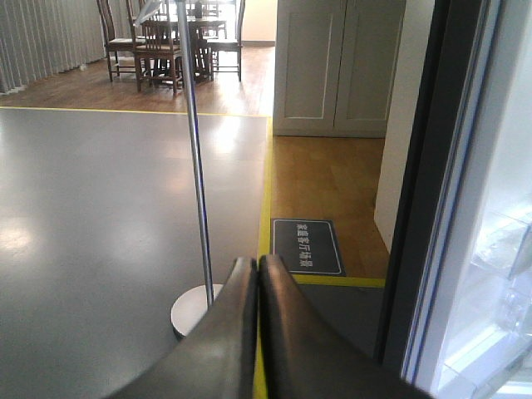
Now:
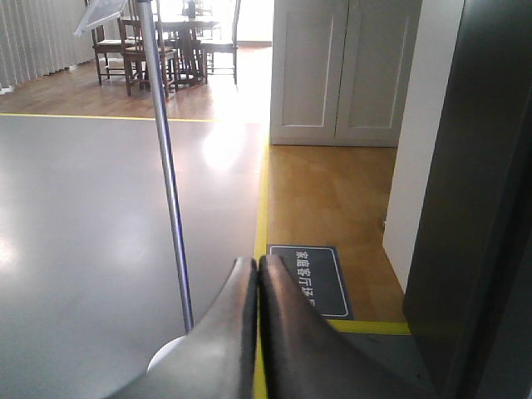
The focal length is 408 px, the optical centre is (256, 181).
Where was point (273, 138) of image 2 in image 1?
[276, 129]
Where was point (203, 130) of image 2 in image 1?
[210, 123]
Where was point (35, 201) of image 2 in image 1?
[61, 182]
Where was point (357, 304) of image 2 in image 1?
[349, 265]
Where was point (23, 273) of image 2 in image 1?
[58, 240]
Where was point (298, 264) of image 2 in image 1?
[299, 234]
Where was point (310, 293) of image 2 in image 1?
[309, 256]
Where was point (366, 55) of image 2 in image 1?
[362, 52]
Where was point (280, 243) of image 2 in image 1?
[283, 217]
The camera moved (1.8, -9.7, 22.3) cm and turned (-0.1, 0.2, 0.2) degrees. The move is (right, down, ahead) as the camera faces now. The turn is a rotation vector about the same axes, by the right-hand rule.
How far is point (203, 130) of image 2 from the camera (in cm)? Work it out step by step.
In image 1: (210, 123)
Lens distortion: small
With the camera's turn undone = (210, 123) rotated by (0.1, -0.2, -0.2) degrees = (208, 122)
Disparity in y = 122 - 130 = -8 px, too small to triangulate
Depth ~ 323.0 cm
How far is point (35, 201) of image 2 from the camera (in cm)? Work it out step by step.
In image 1: (61, 182)
Lens distortion: small
With the camera's turn undone = (61, 182) rotated by (0.1, -0.2, -0.2) degrees = (59, 182)
Disparity in x = 59 - 35 = 24 px
Pixels from centre = 59 - 256 = -197 px
Depth = (focal length * move right - pixels from centre * move ahead) / disparity = (408 * 1.8 - (-197) * 22.3) / 24 = (734.4 - (-4393.1)) / 24 = 5127.5 / 24 = 213.6 cm
